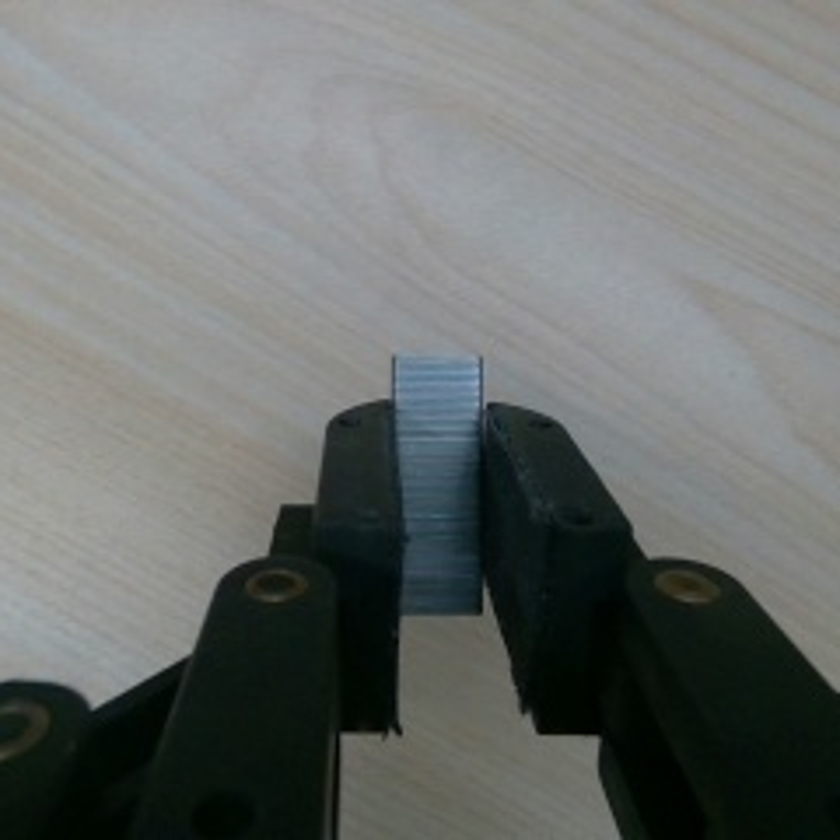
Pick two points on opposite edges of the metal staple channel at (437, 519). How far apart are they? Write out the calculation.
True size ≈ 3.2 cm
Edges: (437, 358), (437, 614)
Apparent size = 614 − 358 = 256 px
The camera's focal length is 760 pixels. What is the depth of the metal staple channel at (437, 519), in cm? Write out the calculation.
Distance = focal length × true size / apparent size = 760 × 3.2 / 256 = 9.5 cm
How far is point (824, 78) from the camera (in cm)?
15.7
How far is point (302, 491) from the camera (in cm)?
14.3
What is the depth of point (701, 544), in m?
0.144
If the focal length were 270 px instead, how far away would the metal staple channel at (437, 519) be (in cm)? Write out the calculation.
Distance = focal length × true size / apparent size = 270 × 3.2 / 256 = 3.4 cm
